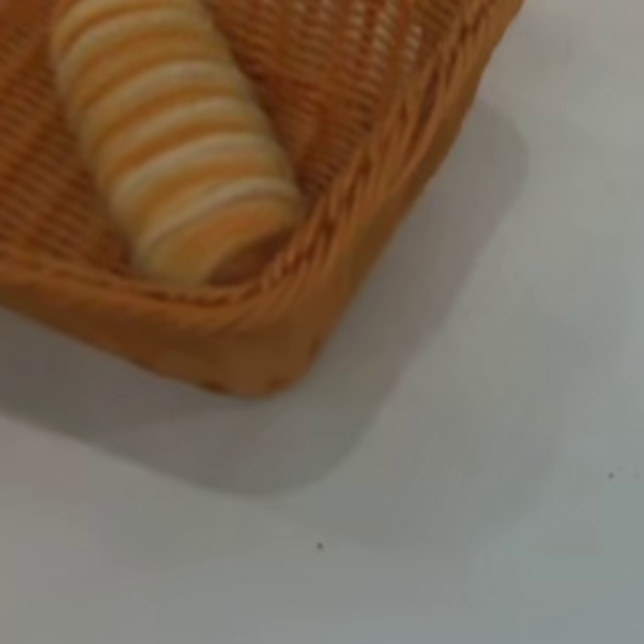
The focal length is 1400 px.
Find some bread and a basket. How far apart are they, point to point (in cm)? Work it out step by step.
Bread: pixel (173, 129), depth ~ 47.5 cm
Basket: pixel (380, 175), depth ~ 42.6 cm
Gap across the image ~ 7.9 cm
Depth gap = 47.5 - 42.6 = 4.9 cm
Straight-line distance = sqrt(gap across the image**2 + depth gap**2) = sqrt(7.9**2 + 4.9**2) = 9.3 cm
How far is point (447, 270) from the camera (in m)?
0.525
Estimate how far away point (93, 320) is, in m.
0.436
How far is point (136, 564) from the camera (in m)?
0.462
